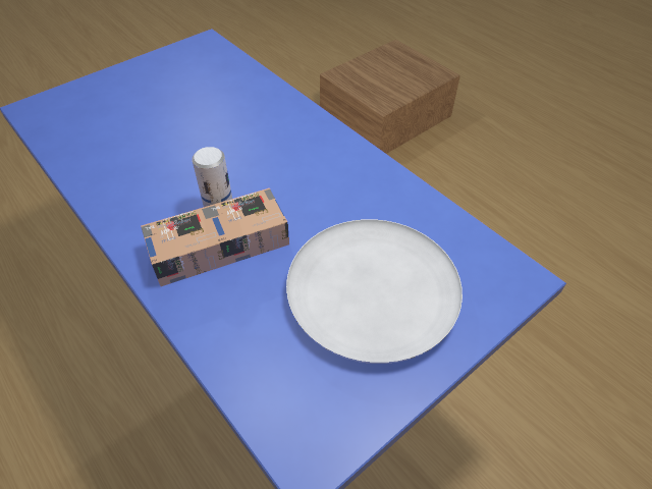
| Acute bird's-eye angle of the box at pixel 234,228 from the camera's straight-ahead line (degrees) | 66 |
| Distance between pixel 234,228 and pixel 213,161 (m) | 0.114 |
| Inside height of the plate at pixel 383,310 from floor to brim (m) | 0.023 |
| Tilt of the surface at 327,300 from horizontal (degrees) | 0 |
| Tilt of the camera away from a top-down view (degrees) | 40 |
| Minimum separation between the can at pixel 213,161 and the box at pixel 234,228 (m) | 0.007 |
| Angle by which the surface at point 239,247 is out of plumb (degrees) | 0 |
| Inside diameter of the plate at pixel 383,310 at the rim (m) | 0.271 |
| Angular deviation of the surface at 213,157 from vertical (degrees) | 89 |
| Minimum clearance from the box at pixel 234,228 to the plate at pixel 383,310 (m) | 0.035 |
